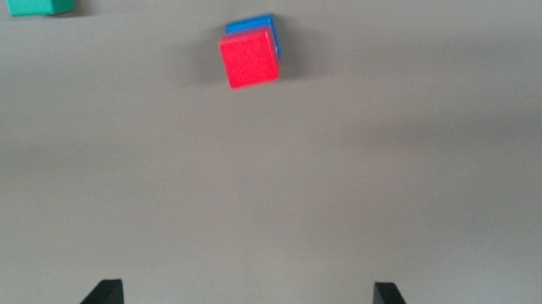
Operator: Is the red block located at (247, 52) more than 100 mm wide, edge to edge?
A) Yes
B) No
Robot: B
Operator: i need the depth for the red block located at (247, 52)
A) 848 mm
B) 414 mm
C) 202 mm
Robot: B
